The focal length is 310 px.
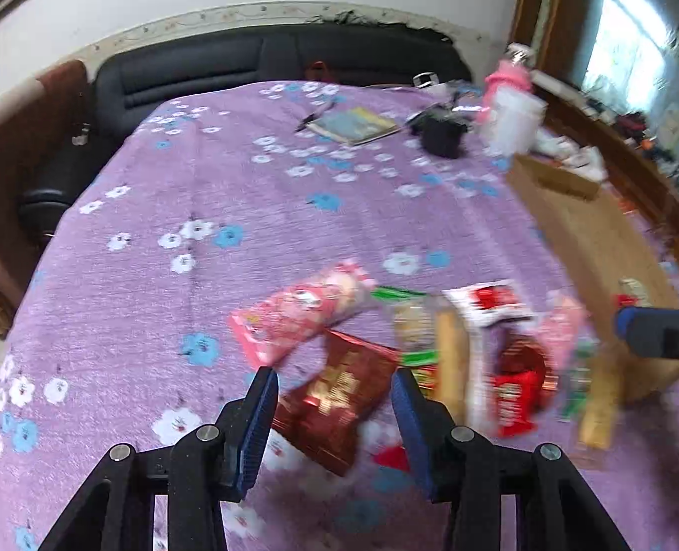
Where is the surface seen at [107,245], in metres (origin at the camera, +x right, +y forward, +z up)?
(-0.193, 0.201, 0.028)

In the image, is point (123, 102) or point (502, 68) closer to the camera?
point (502, 68)

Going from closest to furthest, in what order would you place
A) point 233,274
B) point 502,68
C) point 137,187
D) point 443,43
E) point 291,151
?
point 233,274 → point 137,187 → point 291,151 → point 502,68 → point 443,43

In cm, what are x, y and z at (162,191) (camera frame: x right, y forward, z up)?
(-17.1, 25.5, 8.4)

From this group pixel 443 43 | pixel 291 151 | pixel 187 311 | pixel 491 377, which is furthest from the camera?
pixel 443 43

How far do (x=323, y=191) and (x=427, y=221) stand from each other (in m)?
0.098

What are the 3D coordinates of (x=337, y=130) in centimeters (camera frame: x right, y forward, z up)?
(-0.2, 36.9, 19.0)

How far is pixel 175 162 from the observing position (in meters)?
0.294

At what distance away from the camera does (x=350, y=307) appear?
0.186m

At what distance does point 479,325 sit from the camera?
18.3 centimetres

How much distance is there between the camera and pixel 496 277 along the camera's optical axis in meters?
0.227

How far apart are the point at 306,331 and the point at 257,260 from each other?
72 millimetres

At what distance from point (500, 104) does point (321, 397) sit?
46.2cm

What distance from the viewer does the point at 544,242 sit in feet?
0.880

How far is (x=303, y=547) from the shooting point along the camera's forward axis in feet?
0.329

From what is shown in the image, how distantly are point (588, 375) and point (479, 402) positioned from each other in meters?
0.108

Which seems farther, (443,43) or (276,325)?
(443,43)

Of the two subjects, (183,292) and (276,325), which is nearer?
(276,325)

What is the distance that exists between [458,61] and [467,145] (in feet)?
4.265

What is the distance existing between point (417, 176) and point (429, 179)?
0.014 m

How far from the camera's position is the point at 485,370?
0.146m

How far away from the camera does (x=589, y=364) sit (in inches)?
6.23

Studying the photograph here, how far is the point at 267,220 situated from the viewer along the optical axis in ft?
0.791
